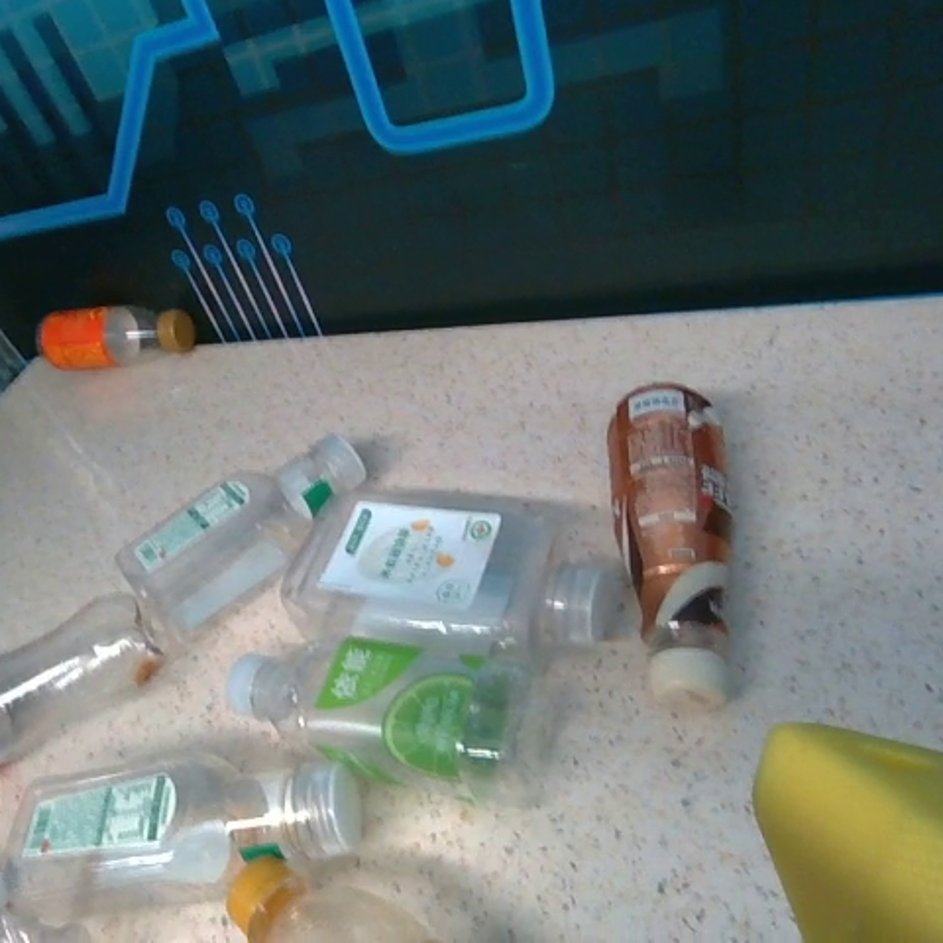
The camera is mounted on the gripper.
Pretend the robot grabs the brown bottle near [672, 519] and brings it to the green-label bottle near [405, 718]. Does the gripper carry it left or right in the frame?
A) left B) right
A
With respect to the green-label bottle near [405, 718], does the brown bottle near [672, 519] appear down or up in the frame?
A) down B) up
B
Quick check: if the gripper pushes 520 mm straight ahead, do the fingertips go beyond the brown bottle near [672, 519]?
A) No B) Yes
B
